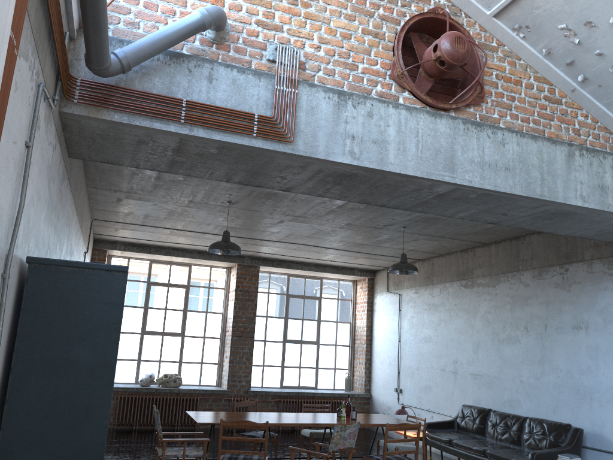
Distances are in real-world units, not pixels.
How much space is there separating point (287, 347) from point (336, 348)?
4.42ft

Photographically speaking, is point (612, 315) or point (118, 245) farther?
point (118, 245)

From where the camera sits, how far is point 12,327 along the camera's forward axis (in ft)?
10.3

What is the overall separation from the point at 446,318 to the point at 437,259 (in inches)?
50.0

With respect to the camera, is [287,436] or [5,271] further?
[287,436]

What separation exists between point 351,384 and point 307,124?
415 inches

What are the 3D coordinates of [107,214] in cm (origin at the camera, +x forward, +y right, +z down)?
(907, -340, -27)

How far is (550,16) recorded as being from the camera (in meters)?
5.08

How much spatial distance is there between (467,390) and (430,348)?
1417 millimetres

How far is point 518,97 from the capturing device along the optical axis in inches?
217

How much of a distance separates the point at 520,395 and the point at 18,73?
835 cm

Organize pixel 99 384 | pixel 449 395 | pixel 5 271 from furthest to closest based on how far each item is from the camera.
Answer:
1. pixel 449 395
2. pixel 99 384
3. pixel 5 271

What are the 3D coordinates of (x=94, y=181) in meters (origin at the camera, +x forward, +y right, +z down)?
(7.19, -2.87, -0.65)

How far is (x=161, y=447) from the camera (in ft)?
21.5

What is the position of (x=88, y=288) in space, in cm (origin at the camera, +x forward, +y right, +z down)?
(317, -130, 35)

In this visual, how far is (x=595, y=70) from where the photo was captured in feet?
17.6

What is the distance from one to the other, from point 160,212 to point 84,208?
4.54ft

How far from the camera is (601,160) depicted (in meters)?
5.62

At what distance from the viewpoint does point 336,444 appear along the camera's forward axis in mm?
6264

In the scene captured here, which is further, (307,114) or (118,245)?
(118,245)

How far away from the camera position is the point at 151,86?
407cm

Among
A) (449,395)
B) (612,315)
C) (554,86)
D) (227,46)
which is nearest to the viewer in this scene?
(227,46)

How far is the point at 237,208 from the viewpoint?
817 cm
